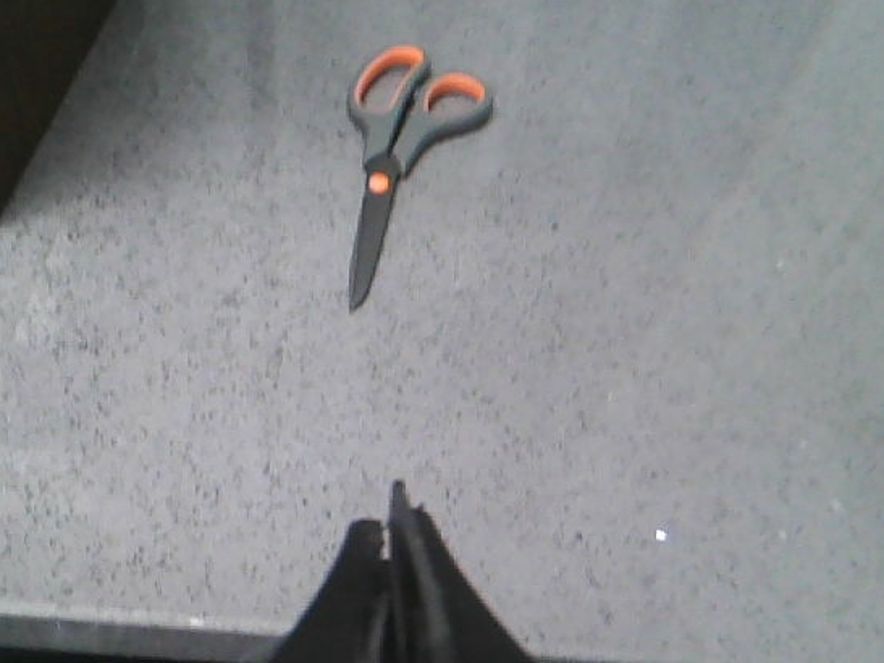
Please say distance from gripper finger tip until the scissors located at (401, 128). I'd put it at 0.351 meters.
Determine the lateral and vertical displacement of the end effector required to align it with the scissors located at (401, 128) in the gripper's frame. It's 0.006 meters to the right and 0.037 meters up.
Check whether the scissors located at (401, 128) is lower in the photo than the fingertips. No.
